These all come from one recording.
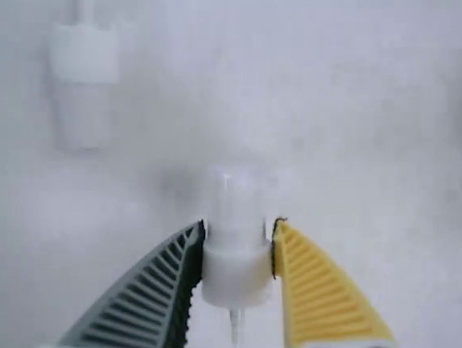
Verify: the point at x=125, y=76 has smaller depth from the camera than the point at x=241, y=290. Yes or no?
No.

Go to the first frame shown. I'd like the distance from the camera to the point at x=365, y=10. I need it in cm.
~13.1 centimeters.

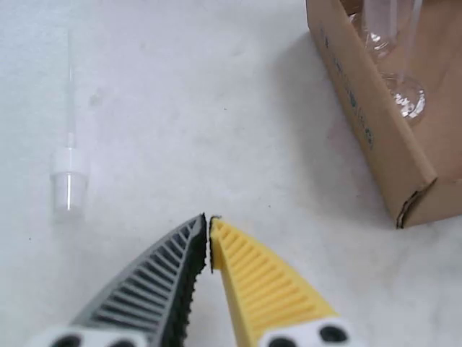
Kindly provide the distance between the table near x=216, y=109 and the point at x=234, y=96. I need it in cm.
~1.7 centimeters.

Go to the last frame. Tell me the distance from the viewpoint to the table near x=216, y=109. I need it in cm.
~25.6 centimeters.

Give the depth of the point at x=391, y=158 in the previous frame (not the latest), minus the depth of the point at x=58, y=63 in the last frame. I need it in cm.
-17.8 centimeters.

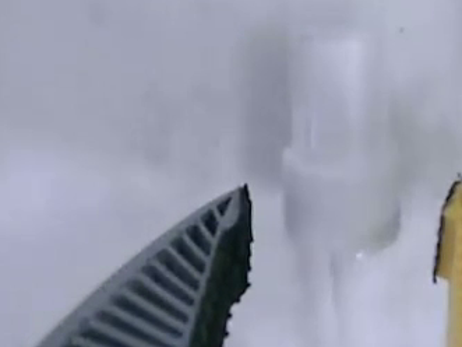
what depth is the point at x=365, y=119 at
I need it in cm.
~12.3 centimeters.

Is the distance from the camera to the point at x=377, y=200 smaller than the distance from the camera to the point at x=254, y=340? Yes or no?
Yes.

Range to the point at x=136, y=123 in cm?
~13.3 centimeters.

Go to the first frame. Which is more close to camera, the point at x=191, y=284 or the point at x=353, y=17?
The point at x=191, y=284.

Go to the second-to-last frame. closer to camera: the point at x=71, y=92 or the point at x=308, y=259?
The point at x=308, y=259.

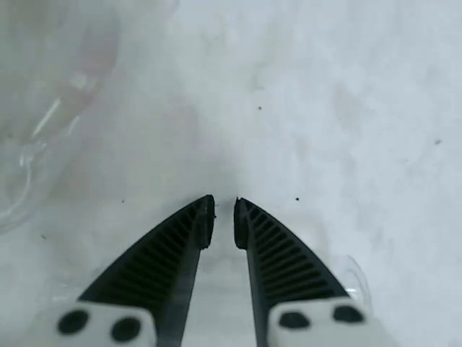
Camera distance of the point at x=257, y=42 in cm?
~13.3 centimeters.

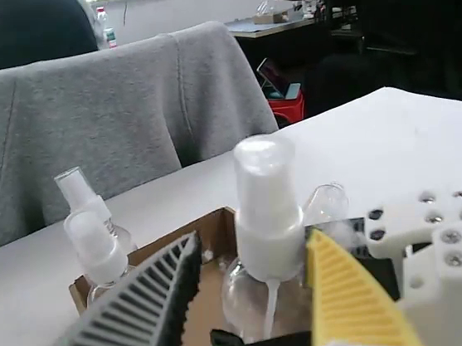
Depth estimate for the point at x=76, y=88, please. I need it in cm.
~46.2 centimeters.

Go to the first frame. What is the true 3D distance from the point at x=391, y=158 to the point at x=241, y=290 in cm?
~7.9 centimeters.

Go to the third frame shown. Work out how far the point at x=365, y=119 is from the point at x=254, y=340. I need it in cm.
~6.1 centimeters.

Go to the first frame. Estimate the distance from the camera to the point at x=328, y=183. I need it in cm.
~14.7 centimeters.

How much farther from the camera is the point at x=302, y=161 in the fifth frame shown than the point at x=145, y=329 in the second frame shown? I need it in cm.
46.4 centimeters.

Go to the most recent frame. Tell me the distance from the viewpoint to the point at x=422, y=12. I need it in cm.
~127.3 centimeters.

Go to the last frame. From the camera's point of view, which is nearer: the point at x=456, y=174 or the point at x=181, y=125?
The point at x=456, y=174.

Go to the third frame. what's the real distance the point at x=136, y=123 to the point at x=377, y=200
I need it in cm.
~5.2 centimeters.

